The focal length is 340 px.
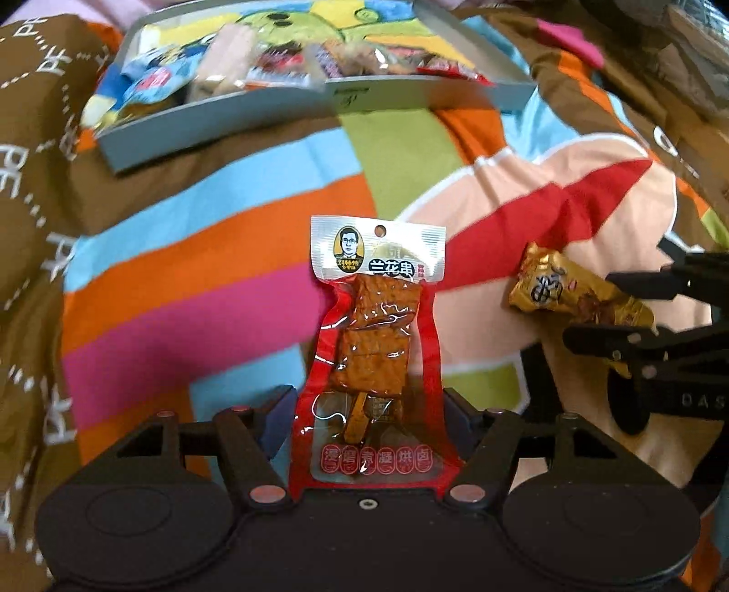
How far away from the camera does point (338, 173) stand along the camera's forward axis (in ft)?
0.638

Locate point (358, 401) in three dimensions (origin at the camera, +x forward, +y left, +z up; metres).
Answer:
(0.154, 0.004, -0.040)

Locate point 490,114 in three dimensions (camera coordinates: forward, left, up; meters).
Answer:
(0.244, -0.105, 0.171)

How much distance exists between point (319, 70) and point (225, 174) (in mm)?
85

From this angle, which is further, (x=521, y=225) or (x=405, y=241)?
(x=521, y=225)

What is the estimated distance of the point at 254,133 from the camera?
19.2 centimetres

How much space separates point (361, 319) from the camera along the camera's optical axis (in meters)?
0.166

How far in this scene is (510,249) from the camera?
212 mm

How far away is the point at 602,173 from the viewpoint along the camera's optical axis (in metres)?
0.226

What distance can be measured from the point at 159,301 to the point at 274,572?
0.150m

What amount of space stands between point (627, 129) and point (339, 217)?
1.048ft

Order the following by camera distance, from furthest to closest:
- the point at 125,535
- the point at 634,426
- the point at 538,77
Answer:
the point at 538,77 > the point at 634,426 > the point at 125,535

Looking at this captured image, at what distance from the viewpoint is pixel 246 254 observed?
0.169m

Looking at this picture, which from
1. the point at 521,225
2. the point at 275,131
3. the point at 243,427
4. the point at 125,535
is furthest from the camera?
the point at 521,225

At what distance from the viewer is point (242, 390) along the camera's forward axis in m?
0.152

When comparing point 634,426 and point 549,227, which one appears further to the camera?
point 549,227

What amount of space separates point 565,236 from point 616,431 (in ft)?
0.448

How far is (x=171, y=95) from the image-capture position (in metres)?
0.148

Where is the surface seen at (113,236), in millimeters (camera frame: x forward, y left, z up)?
(166, 160, 49)

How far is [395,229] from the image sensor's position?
185mm

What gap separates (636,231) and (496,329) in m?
0.150

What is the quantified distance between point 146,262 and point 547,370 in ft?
0.786

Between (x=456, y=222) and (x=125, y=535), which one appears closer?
(x=125, y=535)
